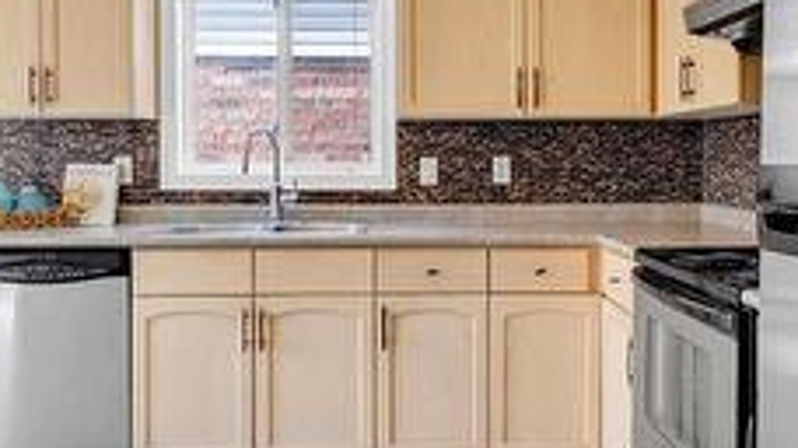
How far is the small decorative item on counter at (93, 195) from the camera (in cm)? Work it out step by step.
Endpoints: (90, 163), (90, 227)
Physical size: about 26.0 cm
Size in the image = 227 - 163 = 64 px
Focal length: about 870 px
Distance from the camera = focal length * physical size / size in the image = 870 * 26.0 / 64 = 353.4 cm
